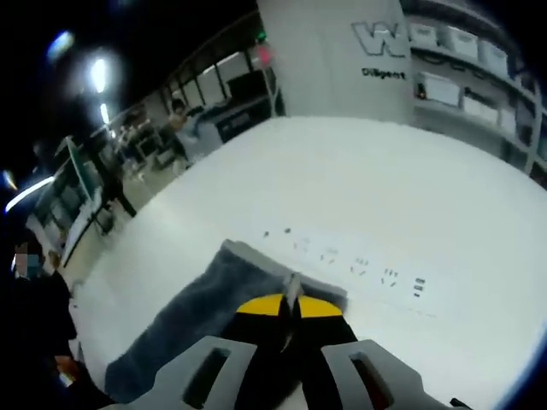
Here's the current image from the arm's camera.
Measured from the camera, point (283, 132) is 25.8 inches away.
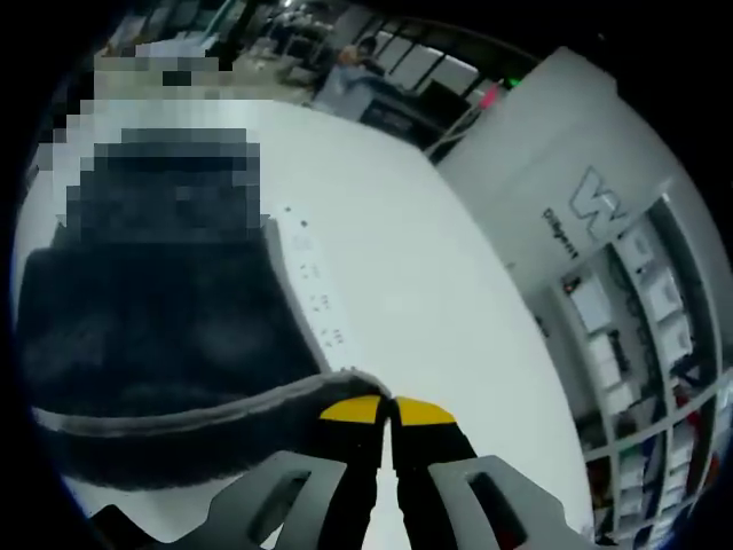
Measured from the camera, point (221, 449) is 3.9 inches away.
